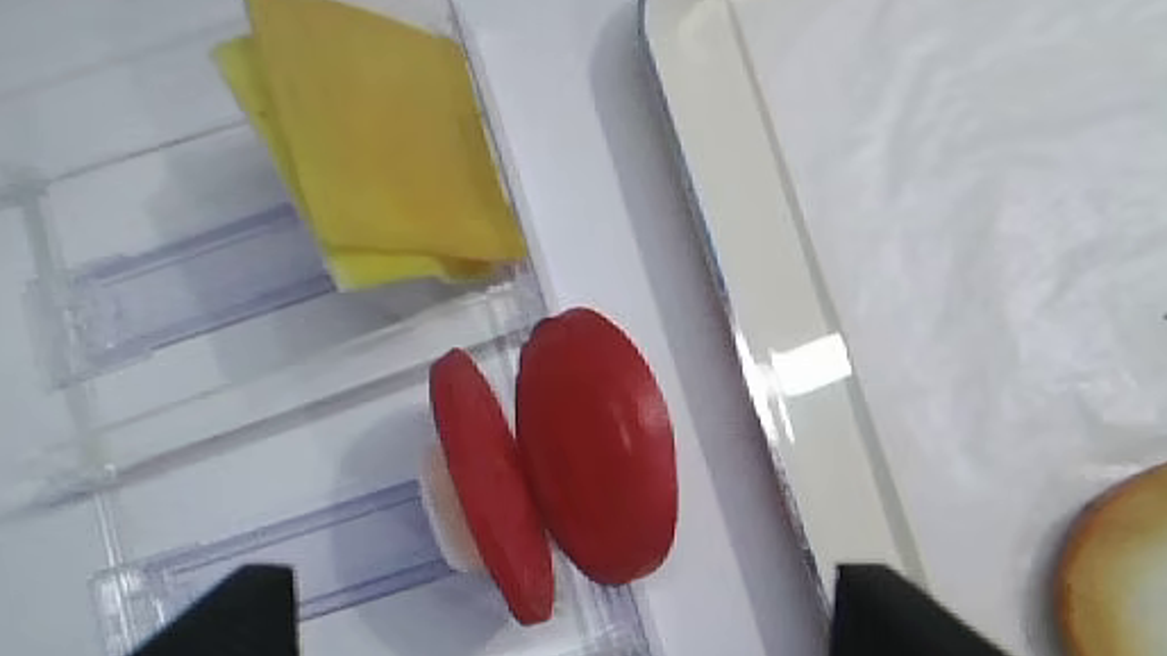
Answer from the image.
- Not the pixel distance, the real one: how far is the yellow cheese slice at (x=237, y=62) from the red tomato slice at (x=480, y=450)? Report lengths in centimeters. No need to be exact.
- Around 13 centimeters.
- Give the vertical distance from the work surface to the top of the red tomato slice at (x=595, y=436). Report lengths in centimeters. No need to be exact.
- Around 7 centimeters.
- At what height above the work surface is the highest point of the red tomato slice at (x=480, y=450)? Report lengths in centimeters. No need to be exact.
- Around 8 centimeters.
